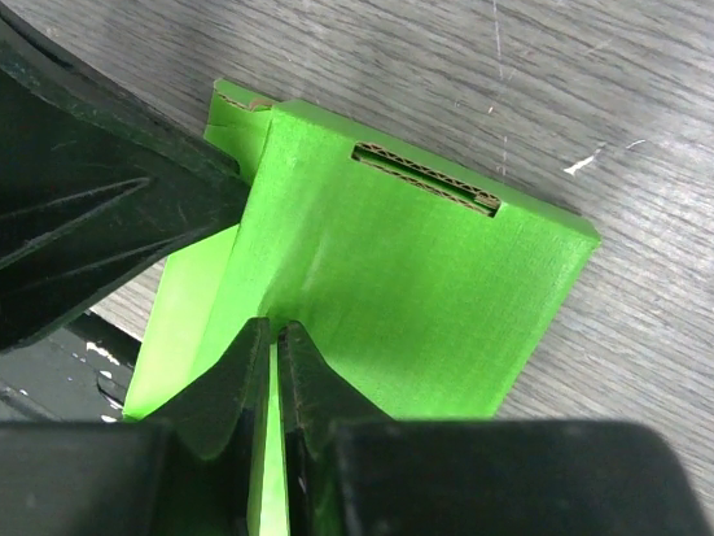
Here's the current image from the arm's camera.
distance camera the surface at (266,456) The surface at (266,456) has a depth from the camera of 14.8 centimeters.
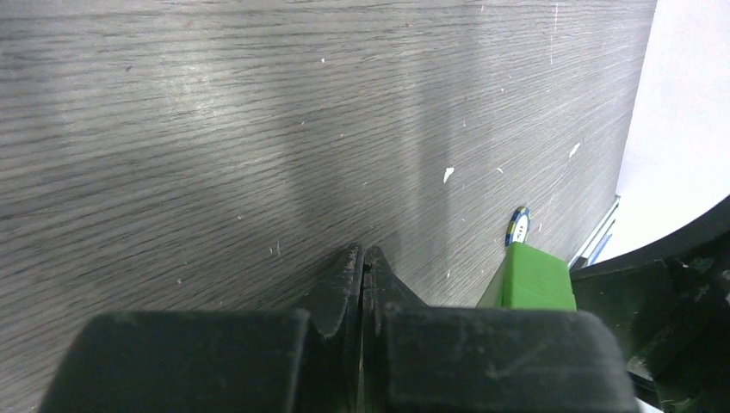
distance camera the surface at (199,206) The surface at (199,206) has a depth from the camera of 9.9 centimeters.
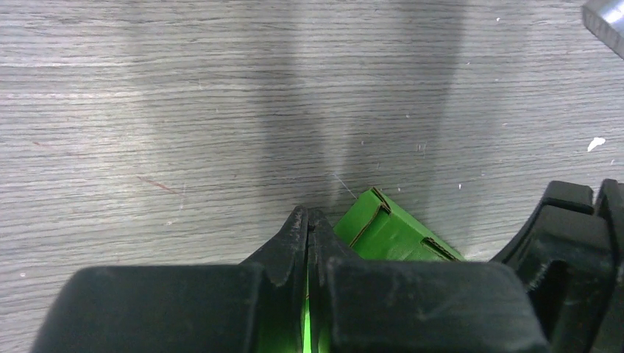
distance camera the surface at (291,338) The surface at (291,338) has a depth from the camera of 6.3 centimeters.
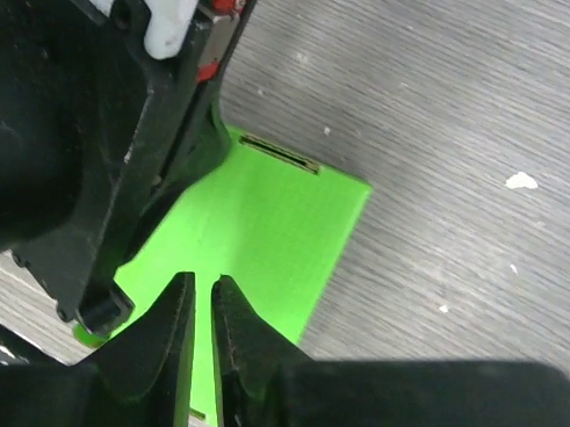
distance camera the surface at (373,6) The surface at (373,6) has a depth from the camera of 22.1 centimeters.
